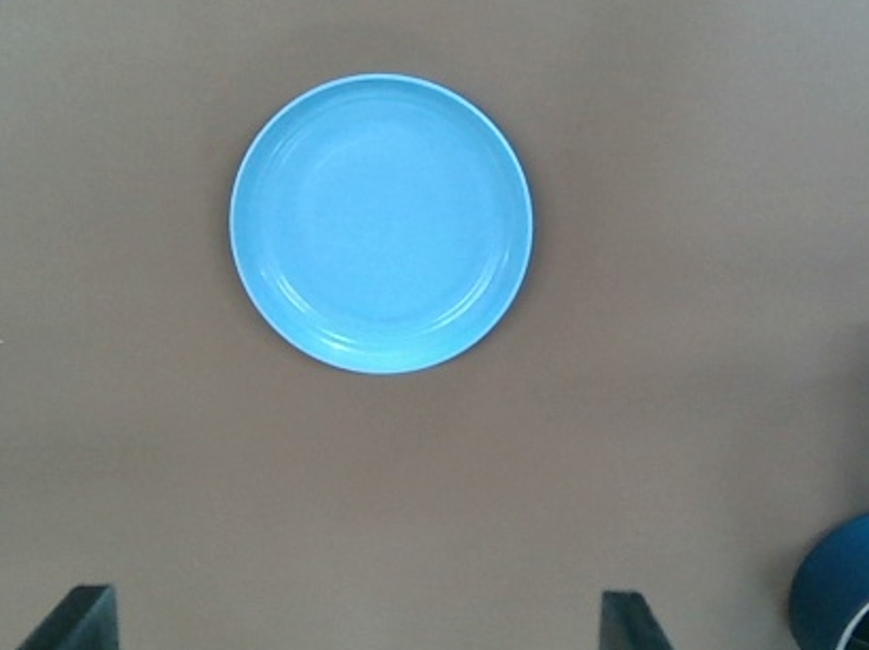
What vertical correction in the tool frame aligns the tool tip with the blue plate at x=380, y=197 (centimetres)?

up by 9.1

How far forward must the end effector still travel before its fingertips draw even with the blue plate (centimetres)?

40.2

